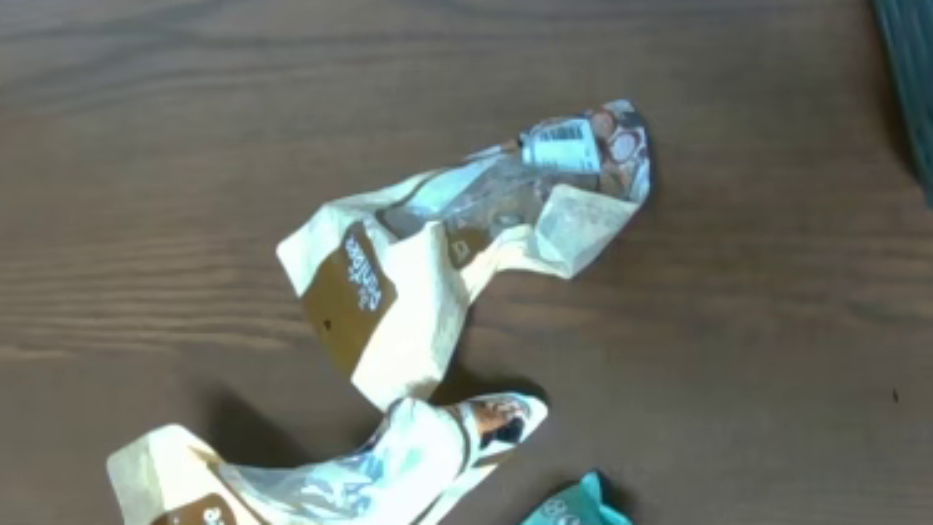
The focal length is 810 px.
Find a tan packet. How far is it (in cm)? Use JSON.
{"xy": [394, 255], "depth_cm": 42.0}
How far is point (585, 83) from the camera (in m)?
0.484
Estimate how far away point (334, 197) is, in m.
0.511
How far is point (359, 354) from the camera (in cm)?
43.8
